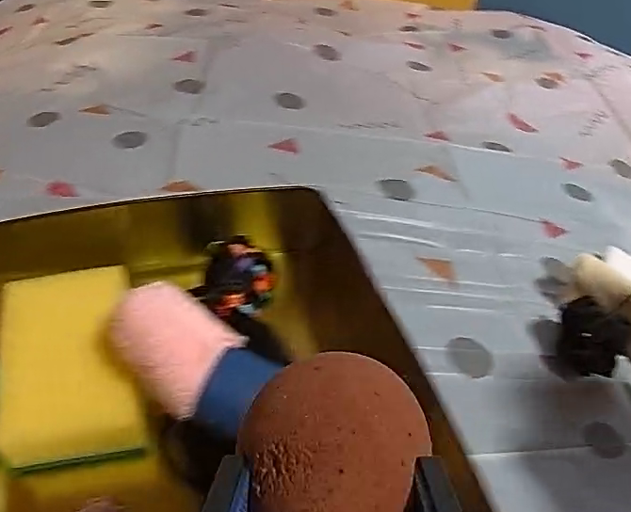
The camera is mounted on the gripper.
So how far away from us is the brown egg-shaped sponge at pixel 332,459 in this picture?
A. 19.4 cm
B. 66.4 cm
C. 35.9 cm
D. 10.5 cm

D

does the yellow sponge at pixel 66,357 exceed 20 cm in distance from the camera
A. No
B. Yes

B

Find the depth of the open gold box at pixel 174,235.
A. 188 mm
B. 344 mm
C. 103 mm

B

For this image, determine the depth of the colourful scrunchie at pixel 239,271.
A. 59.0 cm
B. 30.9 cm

B

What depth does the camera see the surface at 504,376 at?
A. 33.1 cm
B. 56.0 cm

A

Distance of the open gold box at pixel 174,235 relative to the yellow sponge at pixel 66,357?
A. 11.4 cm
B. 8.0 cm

A

